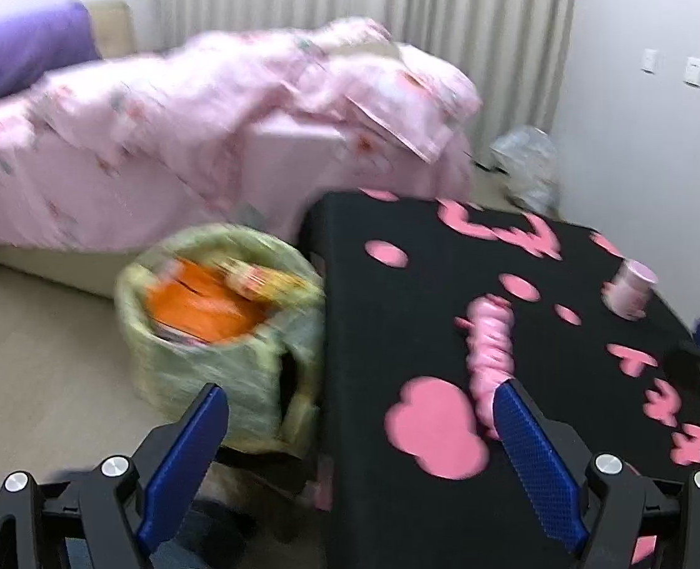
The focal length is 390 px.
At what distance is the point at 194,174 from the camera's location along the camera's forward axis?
0.629 meters

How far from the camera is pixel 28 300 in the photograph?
3.298ft

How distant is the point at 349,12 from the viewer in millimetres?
1908

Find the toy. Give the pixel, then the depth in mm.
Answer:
(491, 352), 315 mm

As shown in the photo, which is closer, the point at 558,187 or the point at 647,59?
the point at 647,59

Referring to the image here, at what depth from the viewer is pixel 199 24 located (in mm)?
2032

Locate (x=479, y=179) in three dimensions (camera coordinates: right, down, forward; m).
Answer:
(0.781, -0.639, 2.170)

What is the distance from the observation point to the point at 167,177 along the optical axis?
714mm

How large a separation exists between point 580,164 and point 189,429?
192.2cm

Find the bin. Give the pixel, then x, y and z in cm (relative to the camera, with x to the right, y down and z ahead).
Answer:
(212,341), at (-13.2, 5.4, 34.9)

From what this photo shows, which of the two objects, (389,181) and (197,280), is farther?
(389,181)

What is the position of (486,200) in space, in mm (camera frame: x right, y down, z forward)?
(728, -452, 1932)

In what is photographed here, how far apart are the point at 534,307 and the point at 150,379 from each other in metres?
0.417

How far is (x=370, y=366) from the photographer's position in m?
0.310

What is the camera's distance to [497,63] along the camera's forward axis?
192.2cm

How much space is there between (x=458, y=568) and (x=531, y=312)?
0.297 metres

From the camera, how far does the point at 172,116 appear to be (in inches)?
22.09

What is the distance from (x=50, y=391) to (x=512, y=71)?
2652 mm
